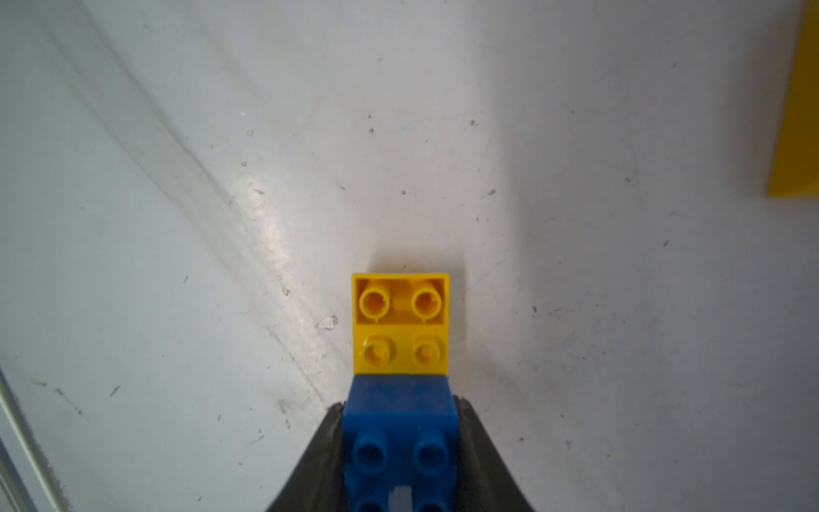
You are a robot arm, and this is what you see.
[request] Say how far the tool tip is from the blue brick at column 399, row 447.
[reply] 0.8 inches.
[request] how much distance between gripper fingers and the abutting yellow brick at column 402, row 324
[reply] 1.2 inches.
